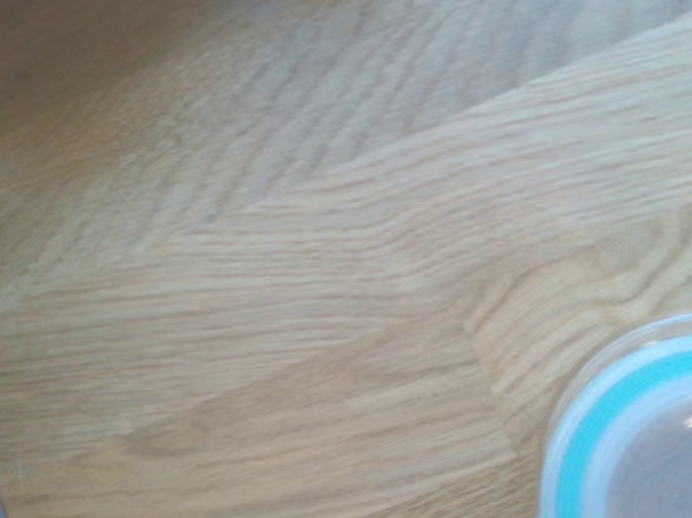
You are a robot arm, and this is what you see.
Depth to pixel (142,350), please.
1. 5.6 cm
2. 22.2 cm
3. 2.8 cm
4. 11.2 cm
2. 22.2 cm
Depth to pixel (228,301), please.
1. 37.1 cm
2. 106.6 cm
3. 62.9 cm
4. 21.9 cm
4. 21.9 cm
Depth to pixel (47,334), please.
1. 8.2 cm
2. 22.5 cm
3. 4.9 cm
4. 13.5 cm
2. 22.5 cm
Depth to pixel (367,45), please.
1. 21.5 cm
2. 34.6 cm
1. 21.5 cm
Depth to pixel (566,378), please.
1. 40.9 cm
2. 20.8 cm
2. 20.8 cm
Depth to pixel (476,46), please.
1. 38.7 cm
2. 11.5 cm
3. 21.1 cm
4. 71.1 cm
3. 21.1 cm
